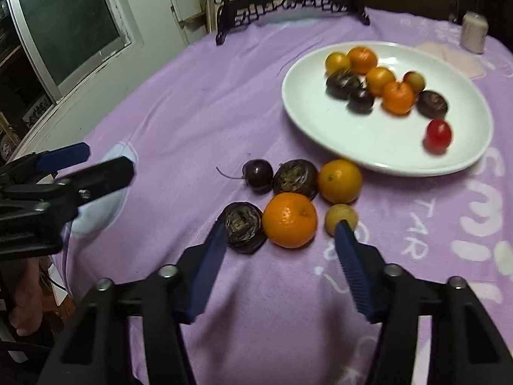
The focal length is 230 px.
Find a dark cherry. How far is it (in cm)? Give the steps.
Location: (258, 174)
Edge pixels: (242, 176), (273, 176)
Span in the image = 273 − 242 = 31 px
True span ≈ 2.7 cm
Distance = focal length × true span / span in the image = 230 × 2.7 / 31 = 20.0 cm
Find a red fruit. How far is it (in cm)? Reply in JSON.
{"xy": [438, 134], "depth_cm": 18.3}
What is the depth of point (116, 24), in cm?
90.5
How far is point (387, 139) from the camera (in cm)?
22.1
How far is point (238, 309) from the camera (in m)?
0.146
